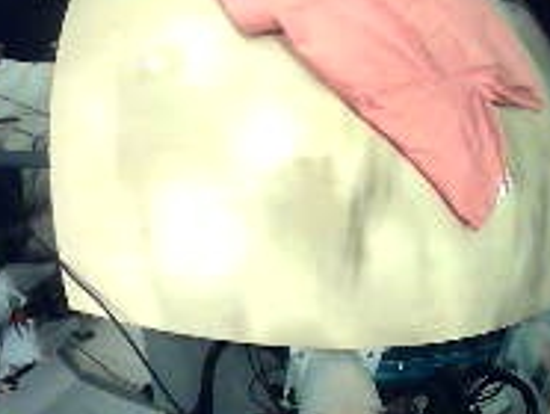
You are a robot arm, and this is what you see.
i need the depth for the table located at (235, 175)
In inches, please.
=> 9.0in.
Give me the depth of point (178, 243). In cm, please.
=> 23.2cm from the camera.
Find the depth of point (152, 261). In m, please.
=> 0.233m from the camera.
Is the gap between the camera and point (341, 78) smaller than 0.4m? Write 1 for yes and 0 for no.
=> 1
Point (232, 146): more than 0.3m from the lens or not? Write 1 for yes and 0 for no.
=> 0
